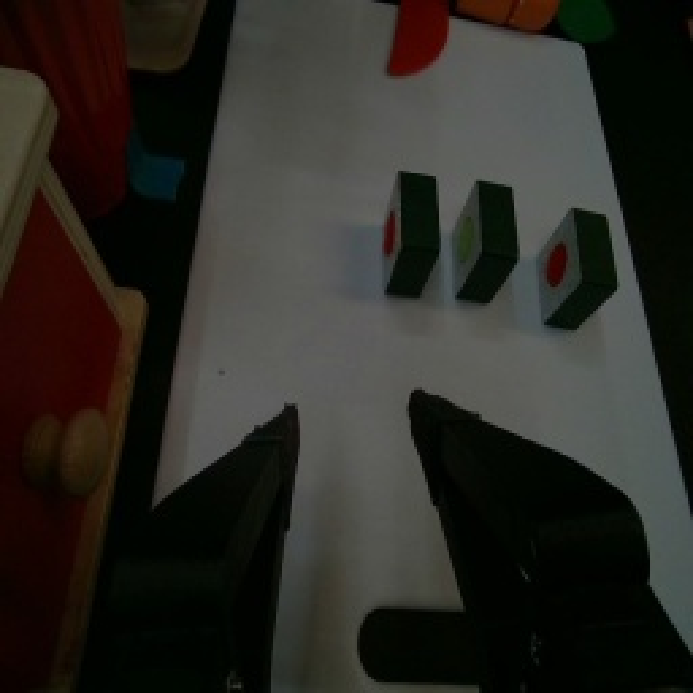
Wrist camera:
Prompt: What's the depth of the board @ column 299, row 299 in this frame?
Response: approximately 19.7 cm

Prompt: From where the camera sits, does the spot at column 588, row 377 lie nearer than the spot at column 591, row 477? Write 1 for yes and 0 for no.
Response: 0

Prompt: how far is it the spot at column 355, row 285 to the board @ column 299, row 299
Response: approximately 2.8 cm

Prompt: Okay, the spot at column 512, row 158 versus the spot at column 355, row 285: which one's closer to the camera?
Response: the spot at column 355, row 285

Prompt: What's the z-distance of the spot at column 423, row 269 from the camera?
Response: approximately 18.5 cm

Prompt: In three-dimensional space, how far apart are the spot at column 512, row 158 and the spot at column 515, row 339?
Response: approximately 9.1 cm

